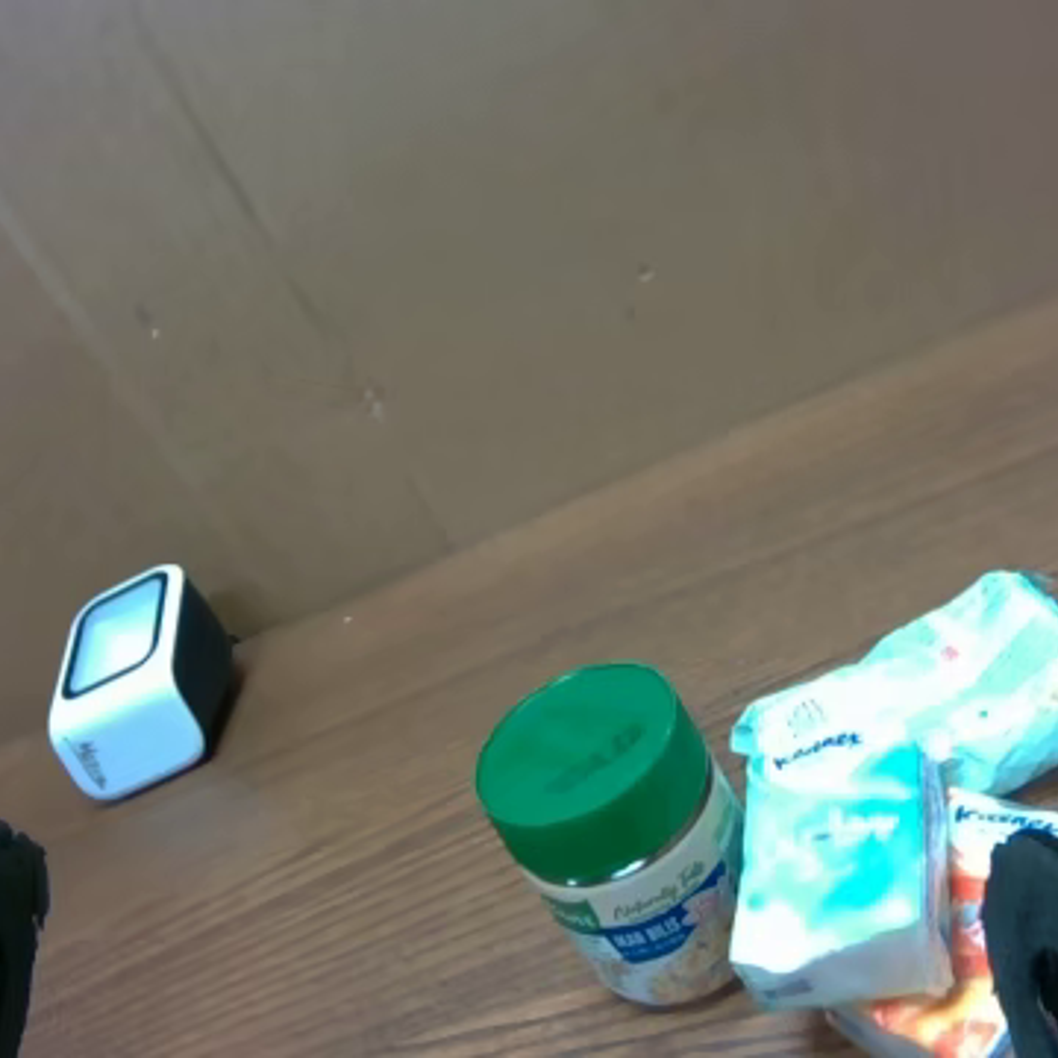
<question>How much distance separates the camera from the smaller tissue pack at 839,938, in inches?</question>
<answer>Approximately 8.9 inches.</answer>
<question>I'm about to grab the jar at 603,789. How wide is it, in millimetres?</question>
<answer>Approximately 62 millimetres.</answer>
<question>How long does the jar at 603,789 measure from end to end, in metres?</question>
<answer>Approximately 0.101 metres.</answer>
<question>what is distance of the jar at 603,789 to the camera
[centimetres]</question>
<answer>Approximately 25.4 centimetres.</answer>
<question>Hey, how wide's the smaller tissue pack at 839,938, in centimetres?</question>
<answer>Approximately 4.9 centimetres.</answer>
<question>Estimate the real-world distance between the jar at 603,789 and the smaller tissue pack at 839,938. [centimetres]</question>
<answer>Approximately 6.7 centimetres.</answer>
